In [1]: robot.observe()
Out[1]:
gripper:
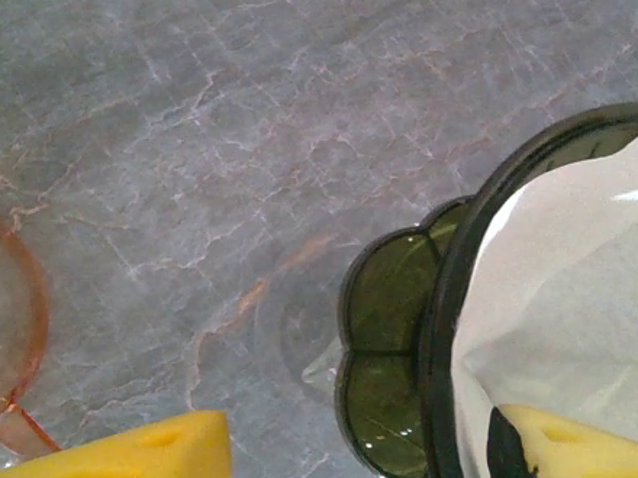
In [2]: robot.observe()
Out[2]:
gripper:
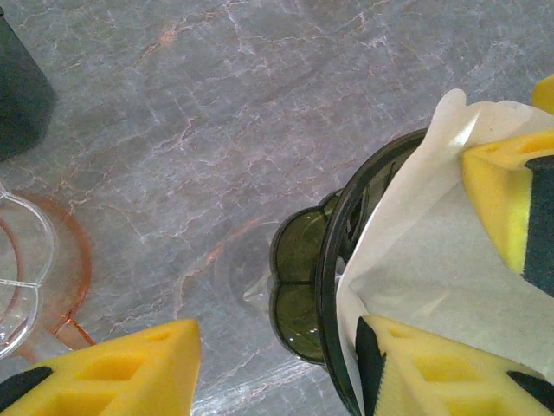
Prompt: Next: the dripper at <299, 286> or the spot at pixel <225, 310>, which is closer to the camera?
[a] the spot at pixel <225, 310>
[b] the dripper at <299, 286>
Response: [b]

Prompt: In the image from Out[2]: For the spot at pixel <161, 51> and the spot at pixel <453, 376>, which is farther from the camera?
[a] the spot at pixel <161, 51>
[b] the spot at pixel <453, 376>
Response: [a]

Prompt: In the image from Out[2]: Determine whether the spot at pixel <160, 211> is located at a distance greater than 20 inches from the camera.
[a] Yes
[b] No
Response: [b]

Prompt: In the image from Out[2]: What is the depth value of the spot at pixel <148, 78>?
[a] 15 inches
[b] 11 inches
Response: [b]

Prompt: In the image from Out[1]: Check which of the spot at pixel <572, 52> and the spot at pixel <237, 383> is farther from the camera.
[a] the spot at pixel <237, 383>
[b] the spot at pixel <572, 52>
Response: [b]

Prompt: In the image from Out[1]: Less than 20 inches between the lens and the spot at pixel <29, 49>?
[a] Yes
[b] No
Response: [a]

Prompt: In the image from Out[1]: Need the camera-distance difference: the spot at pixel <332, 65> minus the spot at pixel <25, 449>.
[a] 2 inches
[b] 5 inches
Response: [a]

